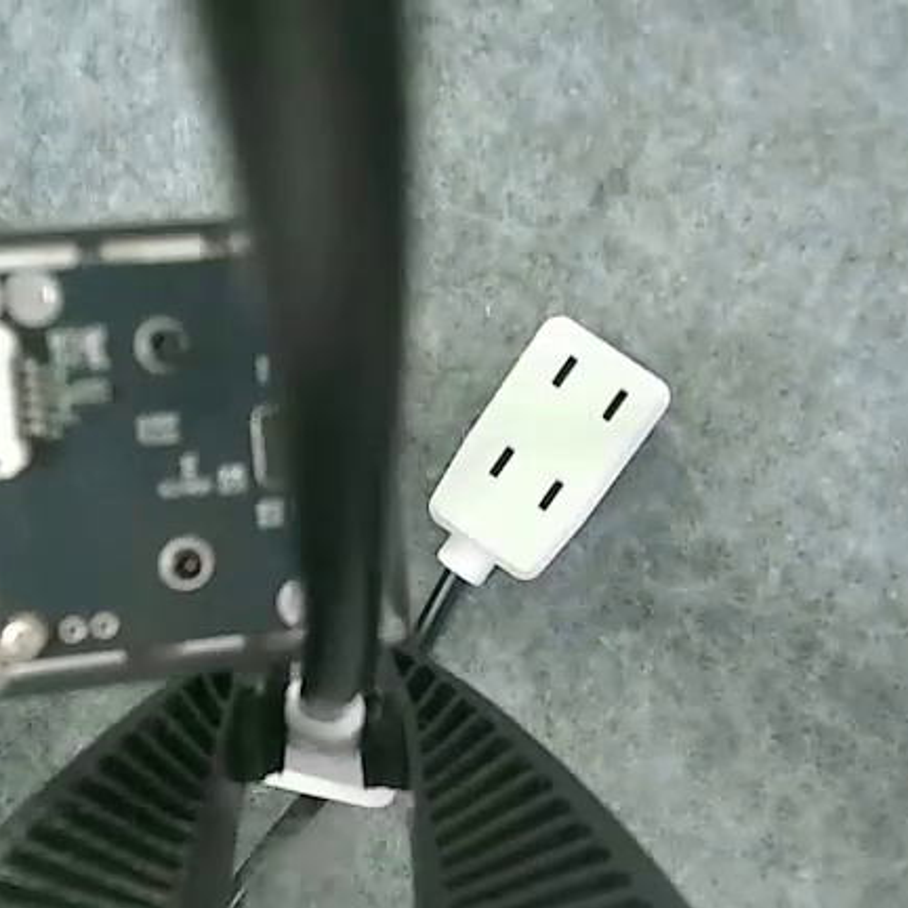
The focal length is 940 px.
* **the white outlet socket seen at column 545, row 446 width (real):** 3.0 centimeters
* **length of the white outlet socket seen at column 545, row 446:** 5.6 centimeters
* **sensor-to-white outlet socket seen at column 545, row 446 distance:** 19.3 centimeters
